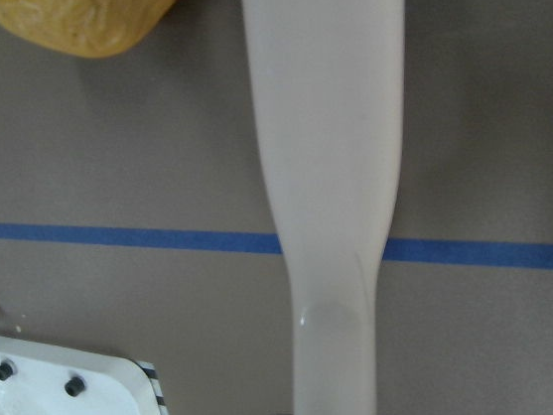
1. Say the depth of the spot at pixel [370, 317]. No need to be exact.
Approx. 13 centimetres
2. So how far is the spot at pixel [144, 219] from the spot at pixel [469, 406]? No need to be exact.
Approx. 17 centimetres
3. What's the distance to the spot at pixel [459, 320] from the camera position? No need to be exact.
Approx. 18 centimetres
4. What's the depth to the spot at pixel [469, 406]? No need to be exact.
Approx. 20 centimetres
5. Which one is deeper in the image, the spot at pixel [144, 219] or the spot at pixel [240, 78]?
The spot at pixel [144, 219]
